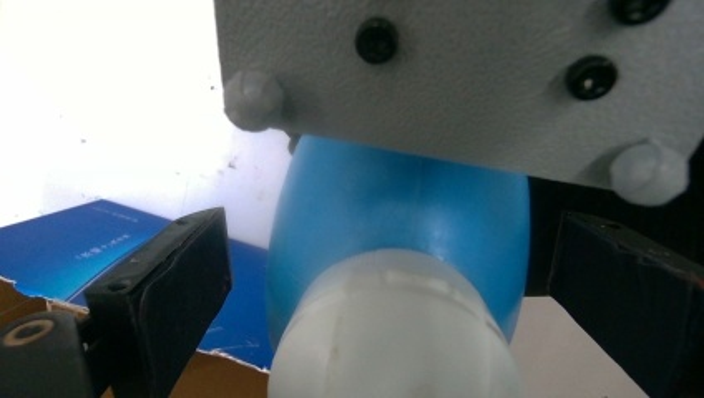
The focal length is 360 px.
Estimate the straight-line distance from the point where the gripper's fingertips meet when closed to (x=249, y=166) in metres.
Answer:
0.27

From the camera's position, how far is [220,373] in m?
0.32

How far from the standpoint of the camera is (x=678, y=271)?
0.07 meters

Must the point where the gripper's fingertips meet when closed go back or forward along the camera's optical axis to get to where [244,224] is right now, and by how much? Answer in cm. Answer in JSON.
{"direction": "forward", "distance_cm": 26.2}

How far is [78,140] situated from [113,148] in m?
0.04

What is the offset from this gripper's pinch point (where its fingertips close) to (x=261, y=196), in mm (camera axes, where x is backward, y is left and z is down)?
(-254, 102, -10)

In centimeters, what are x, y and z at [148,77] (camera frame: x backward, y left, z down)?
(-34.6, 19.7, -11.8)

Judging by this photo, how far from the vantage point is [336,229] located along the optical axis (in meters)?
0.09

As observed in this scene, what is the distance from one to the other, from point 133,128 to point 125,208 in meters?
0.08

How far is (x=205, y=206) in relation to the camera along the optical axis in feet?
1.23

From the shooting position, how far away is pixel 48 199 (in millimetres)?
383

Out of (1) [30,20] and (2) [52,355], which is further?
(1) [30,20]

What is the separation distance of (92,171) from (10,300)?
135 mm

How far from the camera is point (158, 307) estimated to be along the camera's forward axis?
0.278ft

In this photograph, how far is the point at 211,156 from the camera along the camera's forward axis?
0.36 m

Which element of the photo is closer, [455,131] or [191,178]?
[455,131]

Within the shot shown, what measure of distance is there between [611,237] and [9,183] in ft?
1.71

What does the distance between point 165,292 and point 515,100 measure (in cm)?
8.6

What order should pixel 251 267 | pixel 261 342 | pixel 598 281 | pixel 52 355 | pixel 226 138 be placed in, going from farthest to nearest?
pixel 226 138 → pixel 251 267 → pixel 261 342 → pixel 598 281 → pixel 52 355

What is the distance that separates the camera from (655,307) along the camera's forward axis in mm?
76

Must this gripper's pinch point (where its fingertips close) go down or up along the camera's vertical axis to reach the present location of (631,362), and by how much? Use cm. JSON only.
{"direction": "down", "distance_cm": 3.0}

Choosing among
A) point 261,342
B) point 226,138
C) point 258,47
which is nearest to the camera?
point 258,47

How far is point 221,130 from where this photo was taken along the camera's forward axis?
0.35 m

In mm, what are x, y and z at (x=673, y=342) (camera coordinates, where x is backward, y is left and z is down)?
(-73, -65, 29)

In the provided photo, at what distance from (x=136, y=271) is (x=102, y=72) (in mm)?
355

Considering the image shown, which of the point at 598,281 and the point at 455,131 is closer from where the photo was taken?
the point at 455,131

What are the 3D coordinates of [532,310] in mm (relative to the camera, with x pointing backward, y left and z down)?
(-407, -204, 127)
